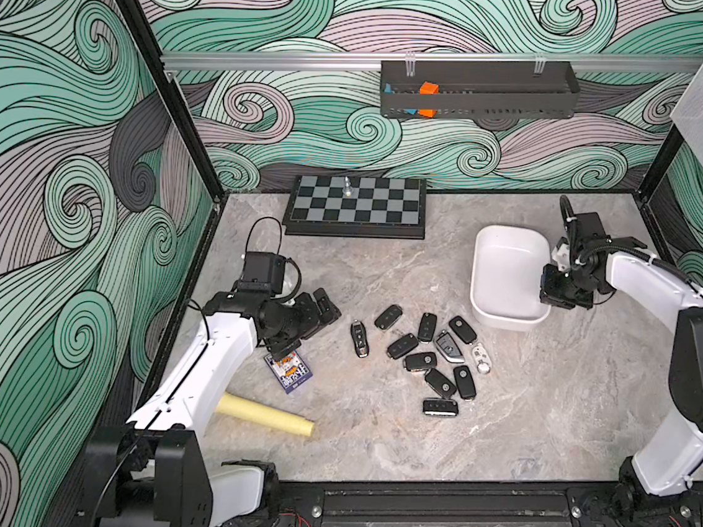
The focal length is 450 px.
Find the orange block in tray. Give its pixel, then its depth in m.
(426, 87), 0.884 m
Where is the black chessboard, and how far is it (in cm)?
(376, 207), 115.5 cm
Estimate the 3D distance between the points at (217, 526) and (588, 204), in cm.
106.7
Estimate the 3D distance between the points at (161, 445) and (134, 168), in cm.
68.3
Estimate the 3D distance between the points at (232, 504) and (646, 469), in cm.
56.1
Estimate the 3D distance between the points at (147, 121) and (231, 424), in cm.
64.7
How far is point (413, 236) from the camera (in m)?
1.134
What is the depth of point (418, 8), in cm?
90.1
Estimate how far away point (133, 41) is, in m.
0.918
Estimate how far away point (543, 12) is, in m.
0.910
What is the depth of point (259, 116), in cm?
110.1
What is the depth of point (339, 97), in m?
1.064
